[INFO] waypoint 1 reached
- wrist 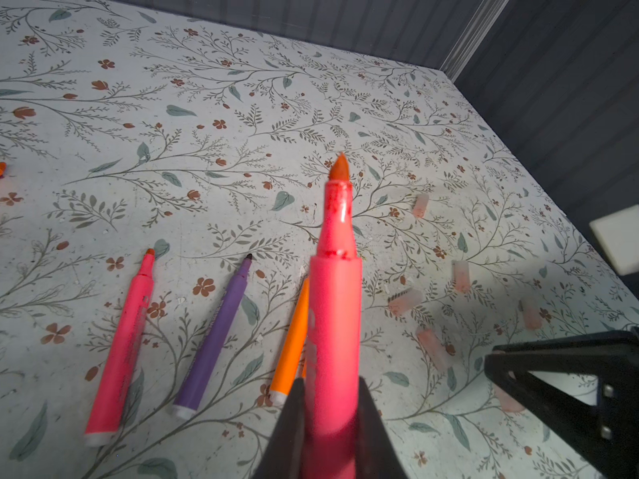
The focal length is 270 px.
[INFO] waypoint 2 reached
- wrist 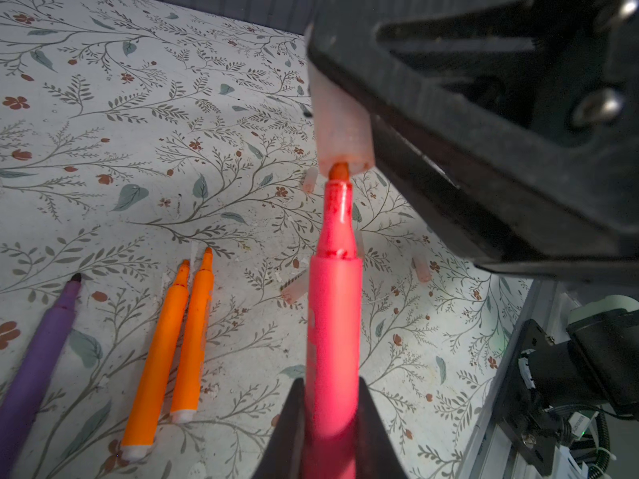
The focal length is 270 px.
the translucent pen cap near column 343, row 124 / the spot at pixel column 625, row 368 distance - 35 centimeters.
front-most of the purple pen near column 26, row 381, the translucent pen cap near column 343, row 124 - The translucent pen cap.
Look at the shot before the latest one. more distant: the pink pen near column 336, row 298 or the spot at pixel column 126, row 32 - The spot at pixel column 126, row 32.
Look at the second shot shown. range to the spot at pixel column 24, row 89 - 25 centimeters.
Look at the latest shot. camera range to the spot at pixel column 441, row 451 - 24 centimeters.
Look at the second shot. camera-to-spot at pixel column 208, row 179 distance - 29 centimeters.
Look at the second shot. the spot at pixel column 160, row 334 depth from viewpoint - 19 centimeters.
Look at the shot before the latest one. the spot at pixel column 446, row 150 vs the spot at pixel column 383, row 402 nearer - The spot at pixel column 383, row 402.
